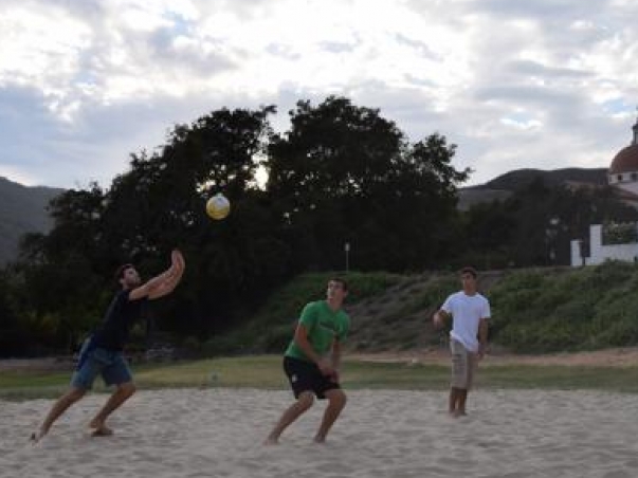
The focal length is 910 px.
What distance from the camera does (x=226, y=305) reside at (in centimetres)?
4521

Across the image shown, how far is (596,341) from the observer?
2698 centimetres

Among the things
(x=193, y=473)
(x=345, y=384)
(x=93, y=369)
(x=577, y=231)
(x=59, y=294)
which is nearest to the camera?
(x=193, y=473)

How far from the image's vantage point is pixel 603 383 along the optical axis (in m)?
16.5

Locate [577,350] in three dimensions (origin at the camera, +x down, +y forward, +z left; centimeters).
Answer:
(328, 2696, -760)

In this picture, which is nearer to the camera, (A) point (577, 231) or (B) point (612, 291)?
(B) point (612, 291)

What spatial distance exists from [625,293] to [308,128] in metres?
27.5

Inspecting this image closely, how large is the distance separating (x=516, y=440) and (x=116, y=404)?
14.0 ft

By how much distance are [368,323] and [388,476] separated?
27998 millimetres

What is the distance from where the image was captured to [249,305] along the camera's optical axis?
4504 centimetres

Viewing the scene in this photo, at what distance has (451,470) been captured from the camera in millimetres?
7810

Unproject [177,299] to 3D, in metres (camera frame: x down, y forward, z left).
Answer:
(2.94, 44.02, 6.87)

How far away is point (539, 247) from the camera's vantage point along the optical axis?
77.3 meters

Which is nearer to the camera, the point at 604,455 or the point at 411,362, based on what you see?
the point at 604,455

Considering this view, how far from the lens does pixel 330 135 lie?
53364mm

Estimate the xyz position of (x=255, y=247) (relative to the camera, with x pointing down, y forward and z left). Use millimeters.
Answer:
(425, 43232, 3022)

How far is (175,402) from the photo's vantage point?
1419 cm

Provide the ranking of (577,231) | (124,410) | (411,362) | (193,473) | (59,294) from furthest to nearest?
(577,231) > (59,294) > (411,362) > (124,410) > (193,473)

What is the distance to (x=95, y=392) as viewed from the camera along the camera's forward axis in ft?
52.5

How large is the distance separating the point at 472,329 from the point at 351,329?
23.3 metres

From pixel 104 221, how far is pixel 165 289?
35676 mm

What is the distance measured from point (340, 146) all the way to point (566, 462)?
45.7 m

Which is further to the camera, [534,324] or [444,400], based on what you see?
[534,324]
